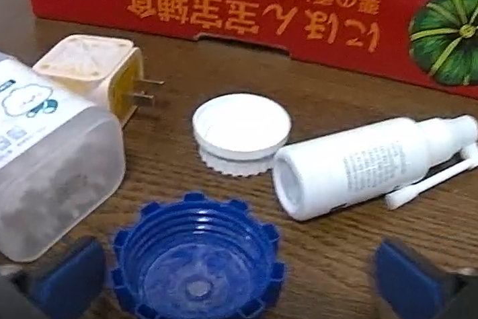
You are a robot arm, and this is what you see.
### If the plug and the white cap located at column 241, row 127 swapped places, on which side of the white cap located at column 241, row 127 would the plug then be in the image, right or left?
right

### If a robot sorting these two by position mixed up its rule and ordered them left-to-right instead of right-to-left, which comes first, the white cap located at column 241, row 127 or the plug?
the plug

### In a Ken Burns effect going from the blue cap located at column 195, row 273 to the white bottle located at column 368, row 165, does the view drift right or left?
right

